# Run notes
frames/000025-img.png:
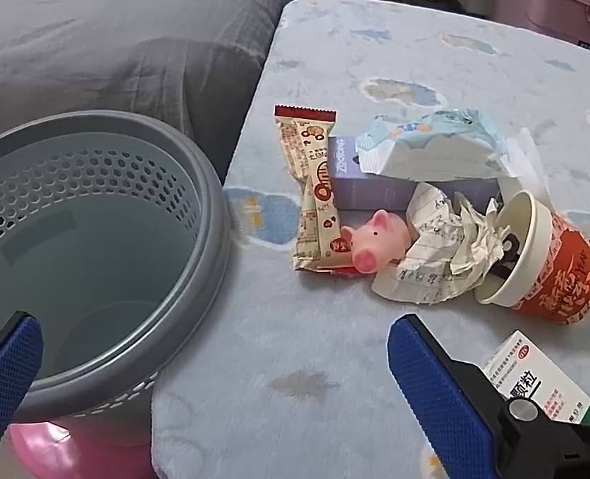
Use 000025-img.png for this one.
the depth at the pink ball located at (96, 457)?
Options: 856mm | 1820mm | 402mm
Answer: 402mm
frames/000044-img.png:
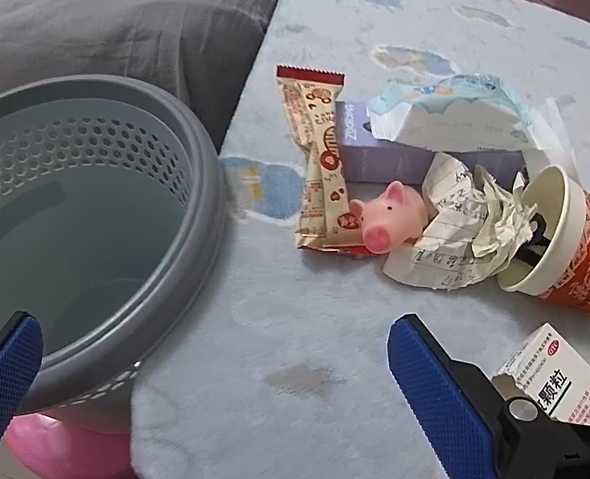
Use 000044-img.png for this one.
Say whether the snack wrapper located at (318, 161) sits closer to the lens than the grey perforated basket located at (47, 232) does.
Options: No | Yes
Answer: Yes
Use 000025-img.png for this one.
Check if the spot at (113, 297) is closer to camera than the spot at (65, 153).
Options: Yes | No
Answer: No
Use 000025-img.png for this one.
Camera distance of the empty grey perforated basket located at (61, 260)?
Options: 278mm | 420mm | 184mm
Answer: 420mm
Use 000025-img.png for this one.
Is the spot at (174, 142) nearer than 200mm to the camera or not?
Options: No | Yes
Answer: No
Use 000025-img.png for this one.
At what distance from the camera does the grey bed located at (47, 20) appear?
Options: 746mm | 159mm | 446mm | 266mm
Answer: 446mm
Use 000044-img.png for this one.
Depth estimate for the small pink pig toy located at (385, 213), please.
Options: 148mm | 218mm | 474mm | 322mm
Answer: 218mm
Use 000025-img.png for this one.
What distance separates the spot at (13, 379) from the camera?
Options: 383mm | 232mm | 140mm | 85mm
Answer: 85mm
